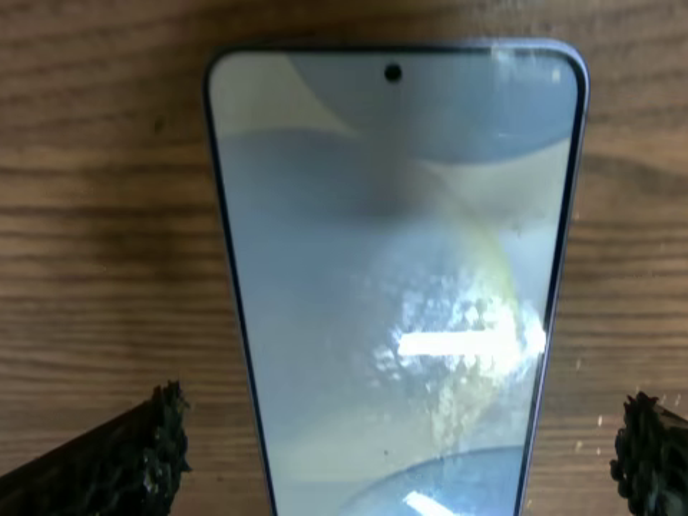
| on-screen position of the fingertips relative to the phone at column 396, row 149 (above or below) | below |
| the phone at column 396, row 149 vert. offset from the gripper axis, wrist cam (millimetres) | 50 up |
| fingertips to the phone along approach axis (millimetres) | 24 |
